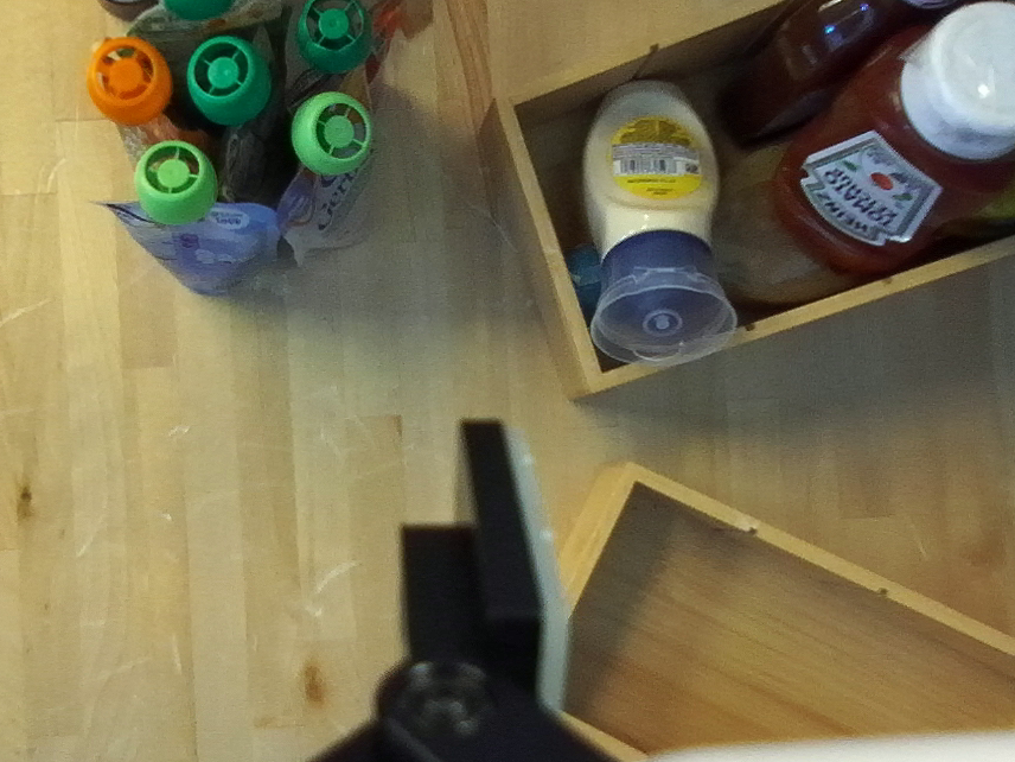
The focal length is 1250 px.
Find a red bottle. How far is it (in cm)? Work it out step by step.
Location: (894, 166)
Opposite edges: (860, 72), (987, 199)
Size in pixels = sqrt((987 - 860)^2 + (199 - 72)^2) = 180 px
True size ≈ 7.0 cm
Distance = focal length * true size / size in pixels = 1250 * 7.0 / 180 = 48.6 cm
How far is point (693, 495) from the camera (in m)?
0.581
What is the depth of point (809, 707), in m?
0.632
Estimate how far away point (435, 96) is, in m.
0.643
